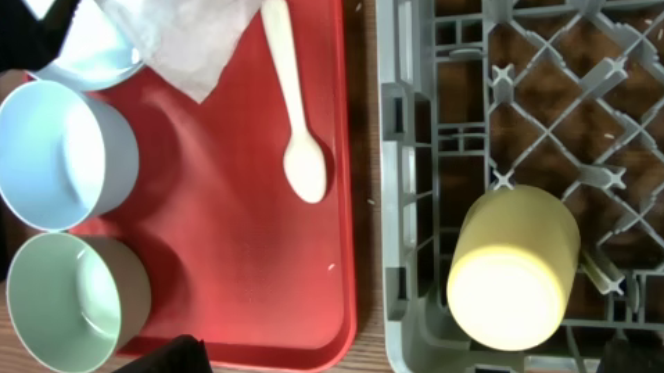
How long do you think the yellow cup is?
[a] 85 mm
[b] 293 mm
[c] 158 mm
a
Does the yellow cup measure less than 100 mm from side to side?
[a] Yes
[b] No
a
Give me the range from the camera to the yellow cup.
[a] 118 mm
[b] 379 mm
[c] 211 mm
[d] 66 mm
c
